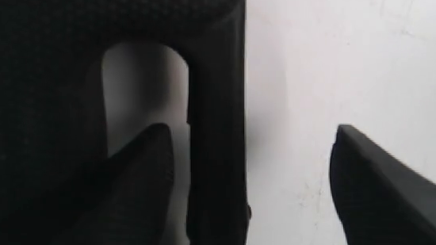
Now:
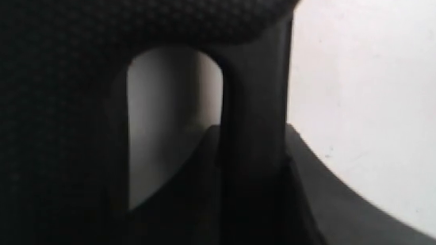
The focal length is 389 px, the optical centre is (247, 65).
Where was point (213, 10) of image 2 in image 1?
moved
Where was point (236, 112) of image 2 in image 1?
moved
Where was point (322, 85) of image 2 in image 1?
out of view
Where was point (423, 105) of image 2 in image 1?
out of view
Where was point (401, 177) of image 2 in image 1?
out of view
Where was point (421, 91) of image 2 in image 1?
out of view
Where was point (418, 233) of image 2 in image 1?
on the gripper
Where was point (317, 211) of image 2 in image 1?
on the gripper
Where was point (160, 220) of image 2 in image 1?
on the gripper
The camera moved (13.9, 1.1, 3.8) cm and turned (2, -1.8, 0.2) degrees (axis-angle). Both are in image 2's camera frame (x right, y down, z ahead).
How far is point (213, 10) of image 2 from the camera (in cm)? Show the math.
Same point in image 1: it moved, so can't triangulate
Depth ≈ 6.6 cm
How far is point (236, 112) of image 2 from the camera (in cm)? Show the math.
Same point in image 1: it moved, so can't triangulate
Depth ≈ 8.9 cm
